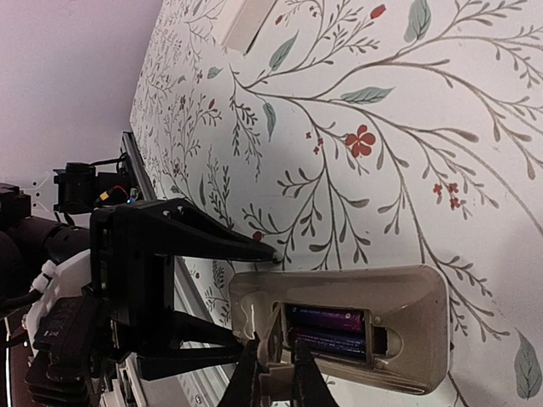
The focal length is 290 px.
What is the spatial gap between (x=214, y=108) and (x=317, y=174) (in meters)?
0.136

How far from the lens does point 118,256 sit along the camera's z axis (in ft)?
0.454

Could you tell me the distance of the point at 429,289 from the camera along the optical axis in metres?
0.088

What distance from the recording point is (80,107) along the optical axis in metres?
0.557

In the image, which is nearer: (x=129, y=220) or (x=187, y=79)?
(x=129, y=220)

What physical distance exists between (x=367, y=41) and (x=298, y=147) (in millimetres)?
67

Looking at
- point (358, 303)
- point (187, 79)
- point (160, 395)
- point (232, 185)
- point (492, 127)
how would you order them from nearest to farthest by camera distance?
1. point (492, 127)
2. point (358, 303)
3. point (232, 185)
4. point (187, 79)
5. point (160, 395)

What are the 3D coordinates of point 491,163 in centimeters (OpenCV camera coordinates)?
(7.5, -1.4, 7.9)

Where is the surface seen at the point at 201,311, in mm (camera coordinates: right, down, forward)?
(-65, 100, 253)

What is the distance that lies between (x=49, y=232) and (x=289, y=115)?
7.11 inches

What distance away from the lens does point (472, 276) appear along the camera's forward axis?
84mm

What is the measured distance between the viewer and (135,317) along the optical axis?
146 millimetres

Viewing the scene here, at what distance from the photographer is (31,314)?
0.080 m

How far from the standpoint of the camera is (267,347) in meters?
0.091

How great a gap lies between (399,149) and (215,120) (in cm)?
16.9

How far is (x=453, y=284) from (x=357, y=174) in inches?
2.48

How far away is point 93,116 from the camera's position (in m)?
0.585

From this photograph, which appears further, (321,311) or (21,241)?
(21,241)

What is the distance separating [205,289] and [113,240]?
12.3 cm

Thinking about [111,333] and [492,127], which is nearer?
[492,127]

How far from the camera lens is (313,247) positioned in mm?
146

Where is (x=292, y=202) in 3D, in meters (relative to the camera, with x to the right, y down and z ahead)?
(0.011, 0.000, 0.160)

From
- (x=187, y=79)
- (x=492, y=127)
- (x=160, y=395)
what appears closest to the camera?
(x=492, y=127)
